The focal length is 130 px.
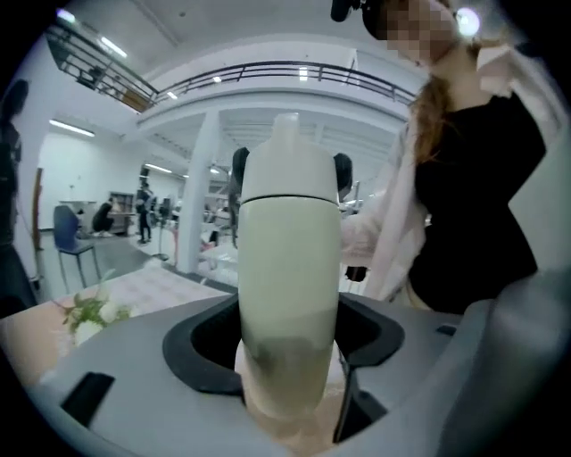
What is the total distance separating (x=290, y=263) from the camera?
11.1 cm

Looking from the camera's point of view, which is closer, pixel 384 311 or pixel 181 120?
pixel 384 311

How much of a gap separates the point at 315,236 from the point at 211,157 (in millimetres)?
2049

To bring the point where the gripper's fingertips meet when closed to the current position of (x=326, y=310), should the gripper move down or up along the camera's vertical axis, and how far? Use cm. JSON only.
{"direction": "down", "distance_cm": 2.5}

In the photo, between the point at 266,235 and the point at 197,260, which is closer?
the point at 266,235

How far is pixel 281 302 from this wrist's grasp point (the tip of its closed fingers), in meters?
0.018

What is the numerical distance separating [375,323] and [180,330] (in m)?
0.215

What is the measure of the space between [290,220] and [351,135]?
262.9 centimetres

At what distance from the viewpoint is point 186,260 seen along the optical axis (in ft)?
5.094

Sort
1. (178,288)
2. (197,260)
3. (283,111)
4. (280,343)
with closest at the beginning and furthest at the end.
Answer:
(280,343) < (178,288) < (283,111) < (197,260)

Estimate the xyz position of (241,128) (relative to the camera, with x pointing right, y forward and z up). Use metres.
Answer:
(-0.882, 2.229, 1.953)

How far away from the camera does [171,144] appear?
108.36 inches

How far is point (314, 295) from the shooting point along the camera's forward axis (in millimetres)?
112

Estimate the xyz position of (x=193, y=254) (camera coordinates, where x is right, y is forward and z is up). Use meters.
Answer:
(-1.278, 1.621, -0.369)

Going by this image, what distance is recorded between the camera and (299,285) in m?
0.111

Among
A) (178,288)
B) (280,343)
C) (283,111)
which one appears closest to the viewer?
(280,343)

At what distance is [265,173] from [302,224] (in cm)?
6.7

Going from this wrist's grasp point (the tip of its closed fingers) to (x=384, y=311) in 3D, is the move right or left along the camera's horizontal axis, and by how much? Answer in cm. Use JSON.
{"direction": "right", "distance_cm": 10.0}

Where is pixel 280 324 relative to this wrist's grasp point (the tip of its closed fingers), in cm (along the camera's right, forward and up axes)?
(-1.3, 0.2, -3.8)

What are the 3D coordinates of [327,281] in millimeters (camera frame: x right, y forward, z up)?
(37, 114, -48)

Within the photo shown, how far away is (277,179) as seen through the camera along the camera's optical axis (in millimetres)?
121

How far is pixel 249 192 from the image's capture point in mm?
139

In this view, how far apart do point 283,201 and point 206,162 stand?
1944mm

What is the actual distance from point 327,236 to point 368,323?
0.351 ft

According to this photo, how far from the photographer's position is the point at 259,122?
6.597 ft

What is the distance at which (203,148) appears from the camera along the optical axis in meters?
1.450

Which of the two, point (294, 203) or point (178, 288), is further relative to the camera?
point (178, 288)
